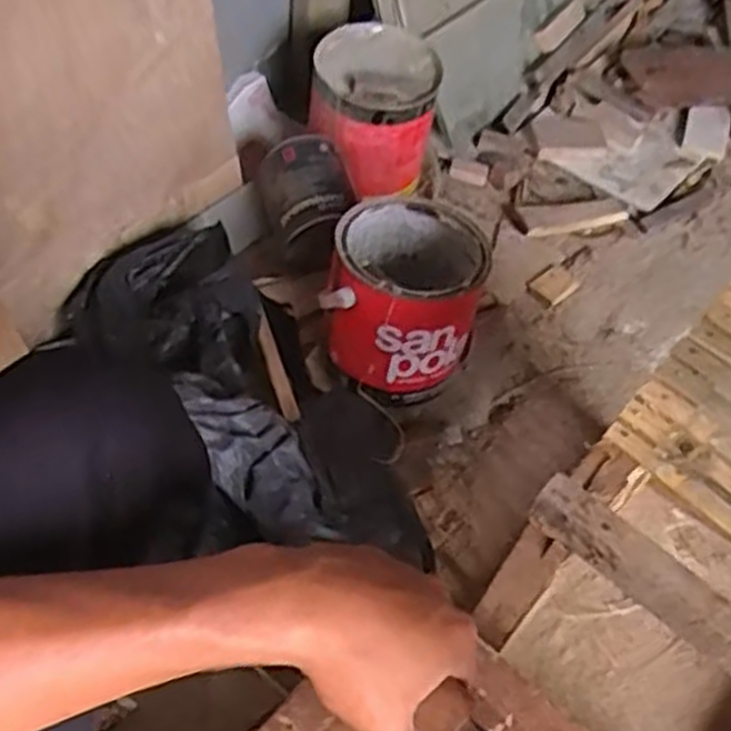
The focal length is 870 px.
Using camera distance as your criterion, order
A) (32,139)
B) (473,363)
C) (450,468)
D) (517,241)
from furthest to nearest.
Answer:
(517,241), (473,363), (450,468), (32,139)

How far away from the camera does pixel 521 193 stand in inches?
46.56

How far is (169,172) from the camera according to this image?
97.3 centimetres

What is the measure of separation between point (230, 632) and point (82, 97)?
2.130 feet

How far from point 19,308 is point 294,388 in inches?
11.93

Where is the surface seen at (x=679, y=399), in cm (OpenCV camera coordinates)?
(20.2, 2.3, 57.1)

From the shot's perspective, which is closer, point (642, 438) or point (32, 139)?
point (642, 438)

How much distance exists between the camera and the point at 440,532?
0.842m

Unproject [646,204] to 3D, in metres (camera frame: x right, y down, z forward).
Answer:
(0.369, -0.209, 1.188)

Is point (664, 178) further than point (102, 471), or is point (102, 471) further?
point (664, 178)

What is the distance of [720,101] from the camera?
130.9cm

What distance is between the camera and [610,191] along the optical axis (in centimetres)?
119.7

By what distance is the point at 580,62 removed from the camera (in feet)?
4.323

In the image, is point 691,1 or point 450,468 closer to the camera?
point 450,468

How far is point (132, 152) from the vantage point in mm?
920

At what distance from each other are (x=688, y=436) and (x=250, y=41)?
1078mm

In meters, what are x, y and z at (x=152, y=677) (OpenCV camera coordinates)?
(-0.089, 0.130, 0.353)

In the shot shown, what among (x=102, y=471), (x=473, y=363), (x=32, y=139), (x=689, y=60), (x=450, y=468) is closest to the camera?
(x=102, y=471)

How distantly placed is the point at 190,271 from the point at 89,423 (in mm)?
526

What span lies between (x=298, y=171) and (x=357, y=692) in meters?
0.718

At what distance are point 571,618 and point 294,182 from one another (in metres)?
0.553

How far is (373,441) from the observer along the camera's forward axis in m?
0.859

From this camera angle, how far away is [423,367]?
87.1 cm
